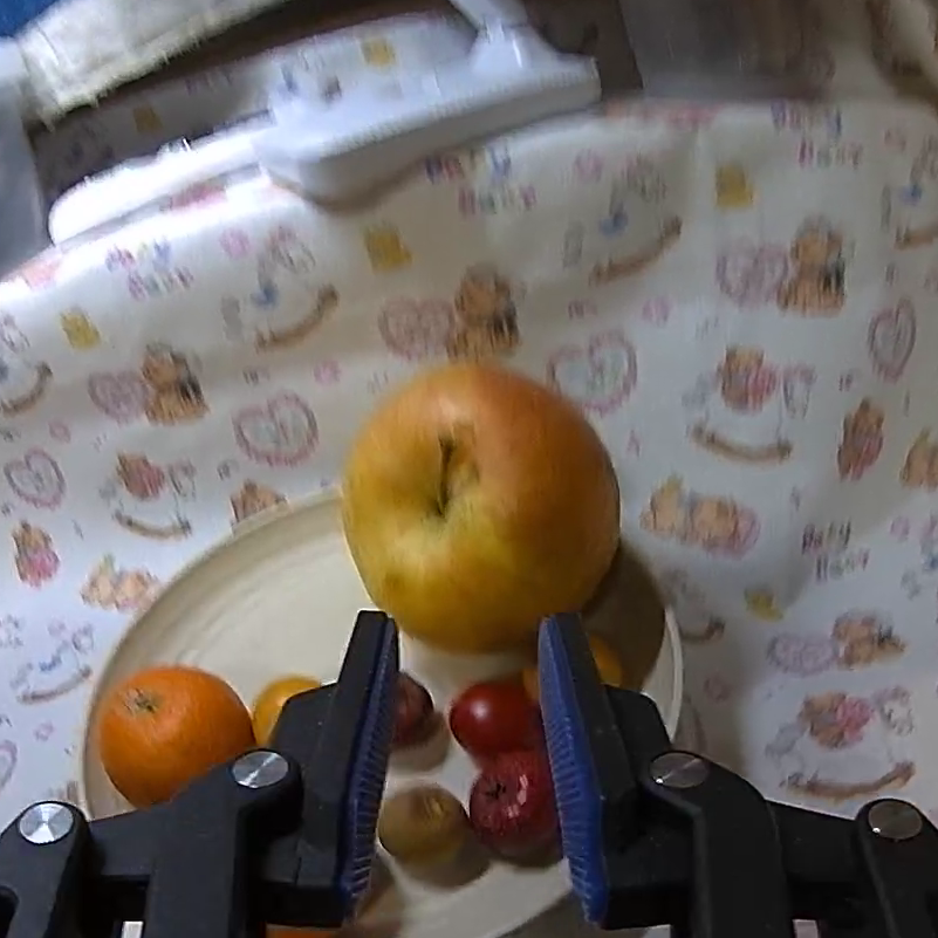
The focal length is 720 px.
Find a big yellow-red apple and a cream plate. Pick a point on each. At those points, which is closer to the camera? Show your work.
Big yellow-red apple: pixel (479, 494), depth ≈ 19.1 cm
Cream plate: pixel (265, 606), depth ≈ 27.6 cm
Comparison: 19.1 < 27.6
Closer to the camera: big yellow-red apple
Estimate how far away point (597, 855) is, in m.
0.07
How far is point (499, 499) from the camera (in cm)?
18.9
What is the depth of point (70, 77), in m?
0.27
